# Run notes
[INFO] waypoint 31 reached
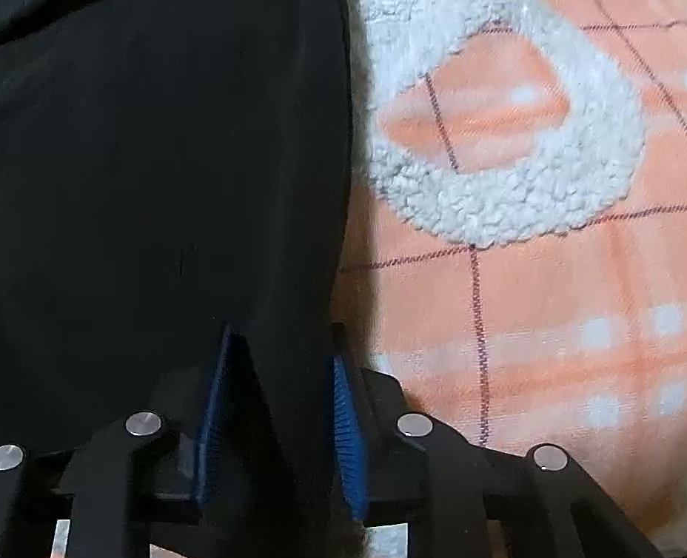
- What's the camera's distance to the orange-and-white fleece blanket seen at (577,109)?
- 11.8 cm
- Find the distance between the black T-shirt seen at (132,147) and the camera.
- 14.5 cm
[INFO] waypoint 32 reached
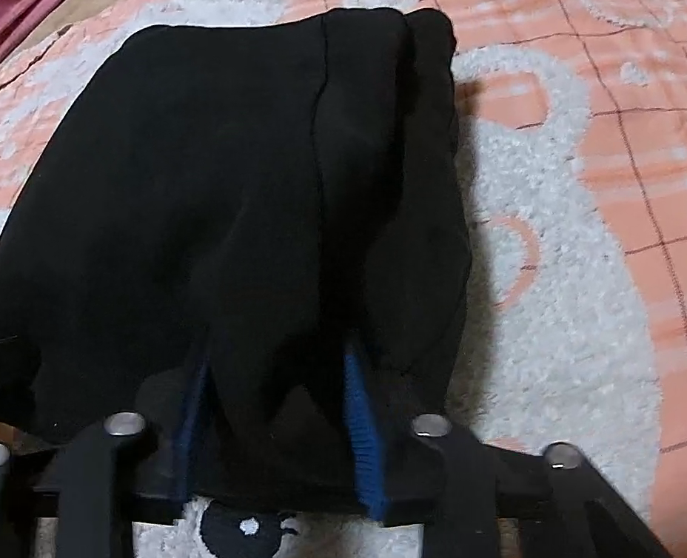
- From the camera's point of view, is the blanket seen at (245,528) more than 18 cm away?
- nope
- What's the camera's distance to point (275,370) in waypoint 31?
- 10.9 cm
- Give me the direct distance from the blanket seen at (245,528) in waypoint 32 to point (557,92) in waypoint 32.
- 23.3 cm
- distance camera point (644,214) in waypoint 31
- 10.3 cm
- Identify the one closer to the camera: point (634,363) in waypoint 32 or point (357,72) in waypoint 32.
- point (634,363) in waypoint 32
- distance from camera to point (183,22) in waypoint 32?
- 35.1 cm
